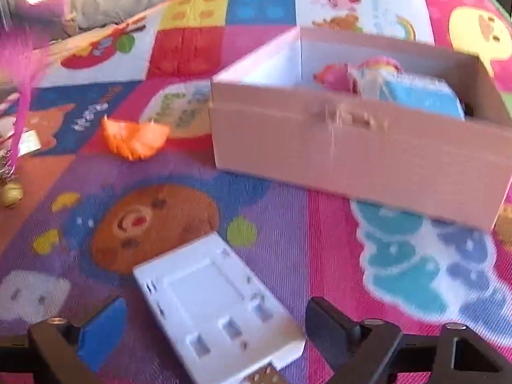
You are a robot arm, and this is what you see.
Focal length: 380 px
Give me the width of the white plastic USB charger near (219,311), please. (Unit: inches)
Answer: ~1.9 inches
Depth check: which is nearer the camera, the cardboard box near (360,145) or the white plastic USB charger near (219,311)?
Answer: The white plastic USB charger
